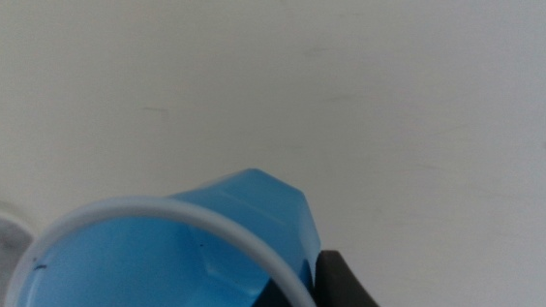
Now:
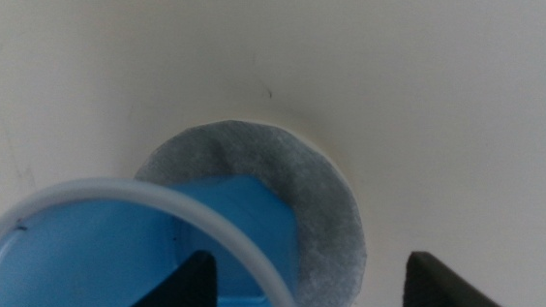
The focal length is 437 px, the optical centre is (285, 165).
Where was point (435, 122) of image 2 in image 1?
[70, 193]
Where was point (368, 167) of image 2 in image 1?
[51, 221]
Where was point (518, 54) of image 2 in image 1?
[91, 156]
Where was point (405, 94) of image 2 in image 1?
[54, 184]
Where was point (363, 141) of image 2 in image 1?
[45, 209]
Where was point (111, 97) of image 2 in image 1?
out of view
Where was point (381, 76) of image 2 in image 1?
[43, 178]
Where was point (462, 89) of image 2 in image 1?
[75, 176]
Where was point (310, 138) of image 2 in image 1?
[23, 214]
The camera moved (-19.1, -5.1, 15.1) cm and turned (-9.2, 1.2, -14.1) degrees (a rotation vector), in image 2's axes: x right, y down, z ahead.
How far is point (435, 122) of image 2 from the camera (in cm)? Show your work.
Same point in image 1: (70, 193)
Lens distortion: small
With the camera's turn undone = (70, 193) rotated by (9.2, -1.2, 14.1) degrees = (64, 68)
Disparity in x = 64 - 435 = -371 px
Pixels from centre = 64 - 285 = -221 px
Depth = (focal length × move right - pixels from centre × move ahead) / disparity = (437 × (-19.1) - (-221) × 15.1) / (-371) = (-8346.7 - (-3337.1)) / (-371) = -5009.6 / (-371) = 13.5 cm
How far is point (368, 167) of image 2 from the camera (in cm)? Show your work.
Same point in image 1: (51, 221)
Lens distortion: small
With the camera's turn undone = (51, 221) rotated by (9.2, -1.2, 14.1) degrees = (40, 91)
Disparity in x = 40 - 368 = -328 px
Pixels from centre = 40 - 285 = -245 px
Depth = (focal length × move right - pixels from centre × move ahead) / disparity = (437 × (-19.1) - (-245) × 15.1) / (-328) = (-8346.7 - (-3699.5)) / (-328) = -4647.2 / (-328) = 14.2 cm
